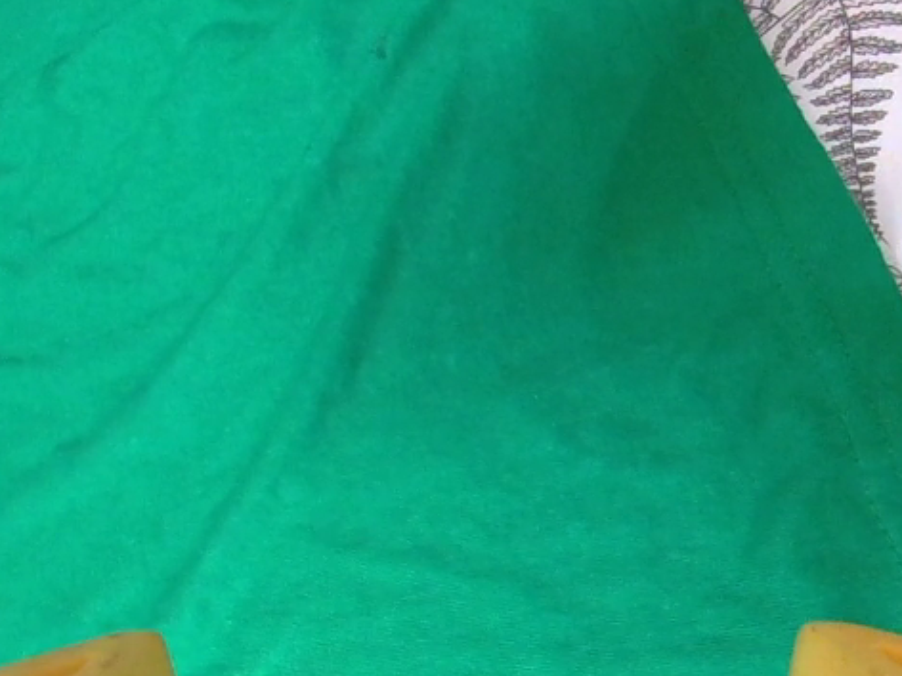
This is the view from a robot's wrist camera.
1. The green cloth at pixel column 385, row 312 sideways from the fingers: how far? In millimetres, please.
24 to the left
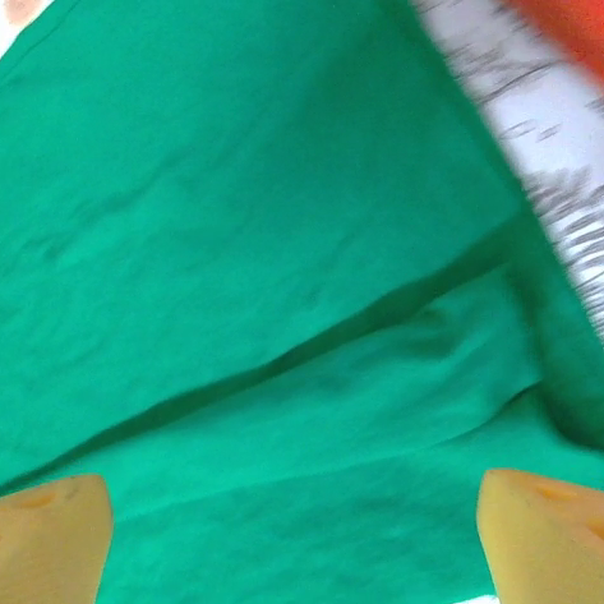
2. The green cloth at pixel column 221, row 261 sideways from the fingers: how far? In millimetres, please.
29 to the left
